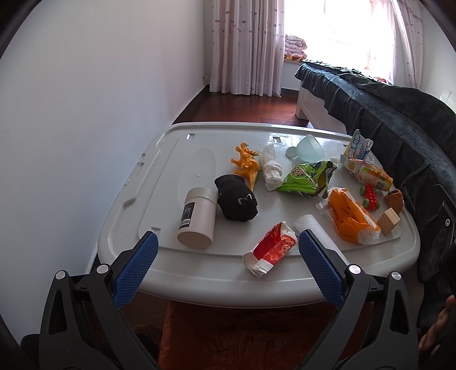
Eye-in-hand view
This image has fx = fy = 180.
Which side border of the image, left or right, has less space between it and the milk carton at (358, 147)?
Right

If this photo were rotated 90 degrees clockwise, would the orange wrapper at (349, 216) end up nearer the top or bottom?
Bottom

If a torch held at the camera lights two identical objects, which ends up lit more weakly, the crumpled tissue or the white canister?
The crumpled tissue

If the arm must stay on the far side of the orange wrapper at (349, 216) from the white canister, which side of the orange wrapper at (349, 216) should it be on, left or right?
Right

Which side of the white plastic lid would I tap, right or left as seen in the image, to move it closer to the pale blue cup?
Left

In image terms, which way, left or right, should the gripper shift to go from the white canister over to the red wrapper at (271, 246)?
Right

